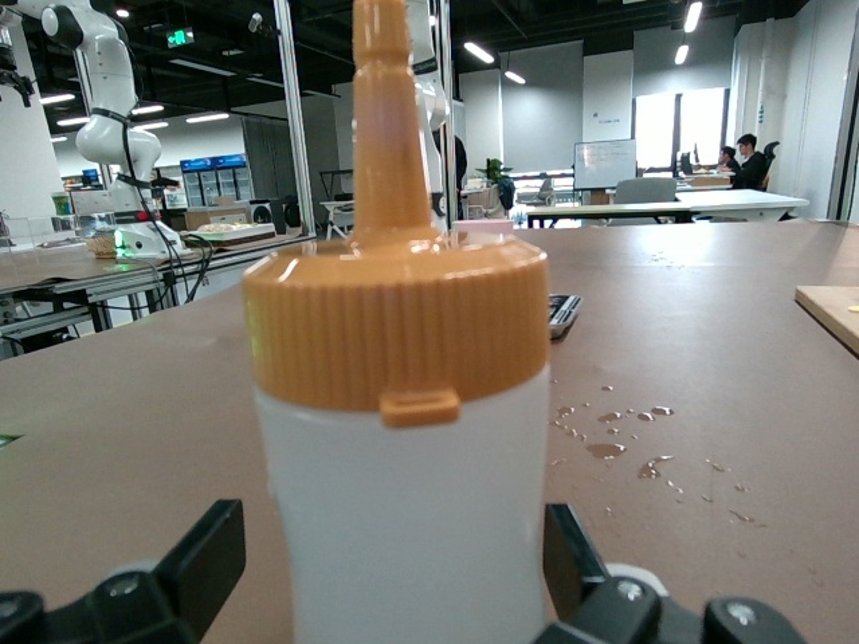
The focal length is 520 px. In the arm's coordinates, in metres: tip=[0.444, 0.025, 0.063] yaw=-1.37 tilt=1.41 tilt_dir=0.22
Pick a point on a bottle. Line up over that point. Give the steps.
Bottle: at (400, 336)
Where the gripper would land: below the image
Offset right in the image: about 0.010 m
Offset up in the image: about -0.055 m (as if seen from straight overhead; perspective puts the point's pixel above the landing spot)
Image right, in the arm's axes = (cos(yaw), sin(yaw)) = (cos(-1.37), sin(-1.37)) = (0.199, -0.980)
Image up, in the arm's axes = (-sin(yaw), cos(yaw)) = (0.980, 0.199)
Move = offset right * image right + offset up * image up = 0.010 * (0.199, -0.980) + (-0.055) * (0.980, 0.199) = (-0.052, -0.021) m
Target = tip + move = (0.444, 0.025) + (-0.052, -0.021) = (0.392, 0.004) m
Length of the move = sqrt((-0.052)^2 + (-0.021)^2) = 0.056 m
Lined up already (within 0.02 m)? 0.056 >= 0.02, so no
